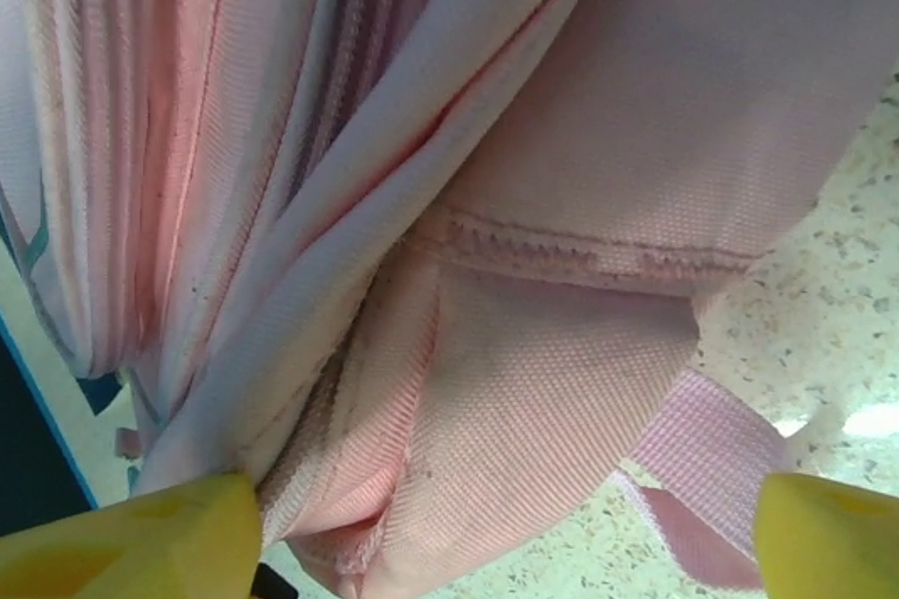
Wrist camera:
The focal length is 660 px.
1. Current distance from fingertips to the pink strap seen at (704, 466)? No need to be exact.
Estimated at 6 cm.
